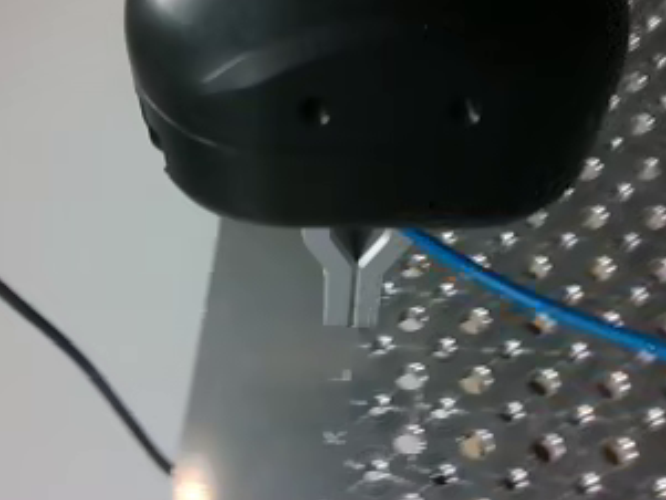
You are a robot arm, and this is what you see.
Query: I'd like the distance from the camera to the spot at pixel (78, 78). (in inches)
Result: around 11.6 in
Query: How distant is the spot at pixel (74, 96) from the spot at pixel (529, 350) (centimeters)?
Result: around 21.3 cm
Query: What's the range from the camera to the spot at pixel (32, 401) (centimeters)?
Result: around 22.7 cm
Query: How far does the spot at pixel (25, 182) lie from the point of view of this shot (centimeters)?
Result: around 26.8 cm
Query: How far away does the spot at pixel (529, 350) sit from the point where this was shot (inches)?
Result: around 8.5 in
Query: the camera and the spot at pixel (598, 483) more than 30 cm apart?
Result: no
